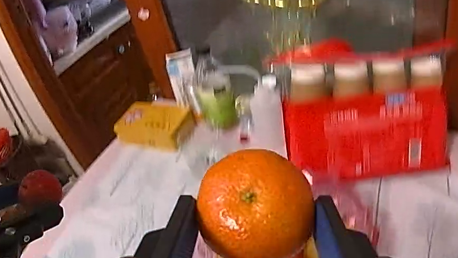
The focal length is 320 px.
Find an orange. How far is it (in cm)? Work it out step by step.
Location: (254, 199)
Opposite edges: (198, 216), (312, 197)
Size in pixels = sqrt((312 - 198)^2 + (216 - 197)^2) = 116 px
True size ≈ 4.0 cm
Distance = focal length * true size / size in pixels = 320 * 4.0 / 116 = 11.0 cm
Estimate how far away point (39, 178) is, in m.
0.189
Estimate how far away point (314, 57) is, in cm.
50.4
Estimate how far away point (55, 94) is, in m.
1.212
